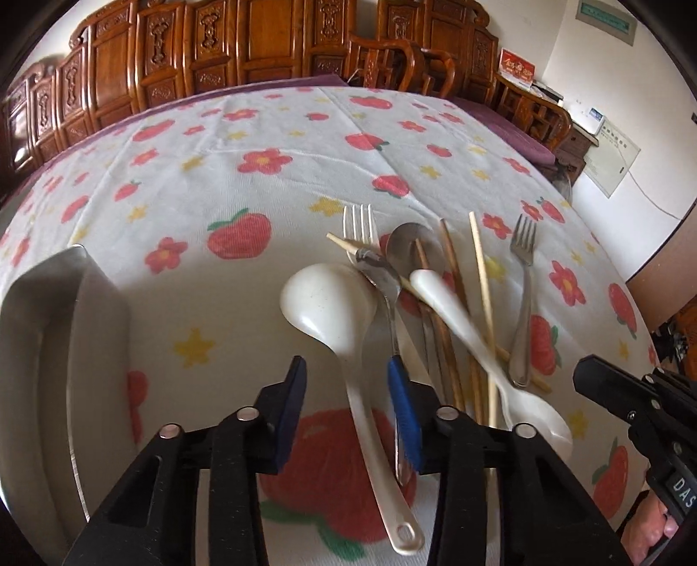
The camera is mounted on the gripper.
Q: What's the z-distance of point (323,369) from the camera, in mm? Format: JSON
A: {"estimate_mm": 139}
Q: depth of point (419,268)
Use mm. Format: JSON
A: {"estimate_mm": 172}
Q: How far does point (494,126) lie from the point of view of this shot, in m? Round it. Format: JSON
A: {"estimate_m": 0.71}
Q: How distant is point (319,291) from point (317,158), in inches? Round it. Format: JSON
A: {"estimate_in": 7}
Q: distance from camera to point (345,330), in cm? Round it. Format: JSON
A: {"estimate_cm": 13}
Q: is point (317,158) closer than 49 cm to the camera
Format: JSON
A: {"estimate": true}
